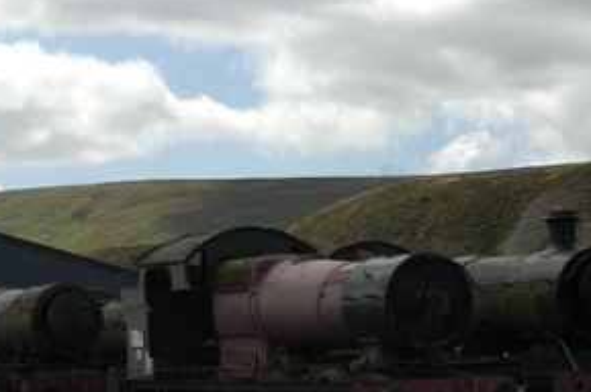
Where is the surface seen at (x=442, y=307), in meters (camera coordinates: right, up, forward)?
(2.04, -1.54, 18.20)

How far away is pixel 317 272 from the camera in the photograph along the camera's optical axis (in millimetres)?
19387

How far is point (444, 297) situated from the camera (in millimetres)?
18254

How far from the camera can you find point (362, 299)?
17.9 m

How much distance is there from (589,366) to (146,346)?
724 centimetres

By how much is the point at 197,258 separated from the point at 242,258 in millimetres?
743

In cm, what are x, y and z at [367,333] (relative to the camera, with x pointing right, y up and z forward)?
(98, -189, 1800)

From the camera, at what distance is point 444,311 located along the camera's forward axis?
59.8ft

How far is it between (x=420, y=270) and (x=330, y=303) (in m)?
1.46

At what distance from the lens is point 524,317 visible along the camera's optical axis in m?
19.6

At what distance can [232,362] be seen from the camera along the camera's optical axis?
21.0 meters

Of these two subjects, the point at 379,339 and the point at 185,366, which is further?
the point at 185,366

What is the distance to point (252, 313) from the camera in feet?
66.4

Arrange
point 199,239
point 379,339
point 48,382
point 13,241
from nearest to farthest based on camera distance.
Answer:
point 379,339
point 199,239
point 48,382
point 13,241

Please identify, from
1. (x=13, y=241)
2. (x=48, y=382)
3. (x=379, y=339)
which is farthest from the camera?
(x=13, y=241)

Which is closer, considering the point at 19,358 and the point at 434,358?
the point at 434,358

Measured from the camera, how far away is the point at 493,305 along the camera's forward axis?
2011 centimetres

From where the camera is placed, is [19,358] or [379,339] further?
[19,358]

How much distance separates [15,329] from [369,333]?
12092 millimetres

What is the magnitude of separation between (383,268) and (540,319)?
2.91 metres

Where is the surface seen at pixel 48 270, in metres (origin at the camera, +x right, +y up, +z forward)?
(-7.36, -2.23, 39.46)

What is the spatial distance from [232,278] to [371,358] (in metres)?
3.70

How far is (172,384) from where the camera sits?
21281 millimetres
